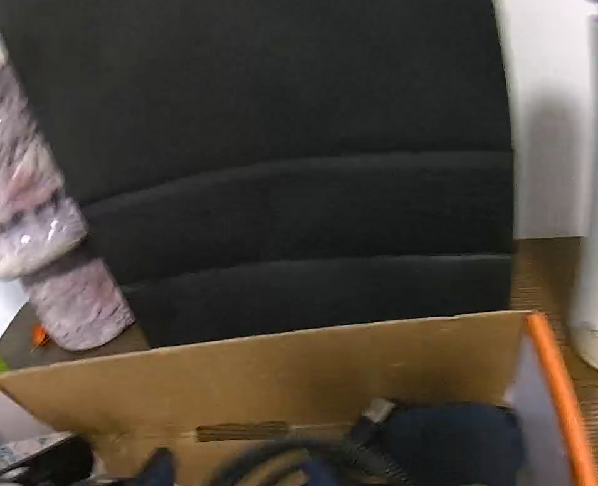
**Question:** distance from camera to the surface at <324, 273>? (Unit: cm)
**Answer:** 27.1 cm

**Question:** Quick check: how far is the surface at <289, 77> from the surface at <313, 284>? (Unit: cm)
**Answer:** 12.3 cm

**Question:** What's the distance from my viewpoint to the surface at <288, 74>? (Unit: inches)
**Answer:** 8.2 in

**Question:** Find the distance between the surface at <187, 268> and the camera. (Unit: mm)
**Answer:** 288 mm

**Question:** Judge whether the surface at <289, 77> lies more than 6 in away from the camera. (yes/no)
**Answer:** yes

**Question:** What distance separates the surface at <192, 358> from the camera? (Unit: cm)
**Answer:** 22.2 cm

